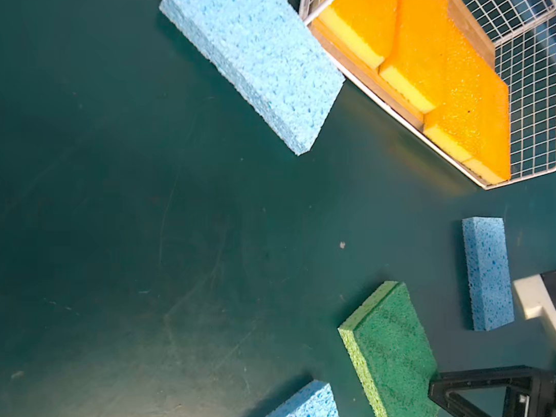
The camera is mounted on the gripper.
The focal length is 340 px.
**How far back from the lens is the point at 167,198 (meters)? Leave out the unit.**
0.196

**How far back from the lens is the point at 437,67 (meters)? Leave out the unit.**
0.319

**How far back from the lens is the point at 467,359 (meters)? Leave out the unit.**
0.346

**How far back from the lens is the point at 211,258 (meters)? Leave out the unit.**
0.205

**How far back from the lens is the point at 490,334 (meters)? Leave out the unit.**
0.381

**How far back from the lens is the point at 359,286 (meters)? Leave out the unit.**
0.270

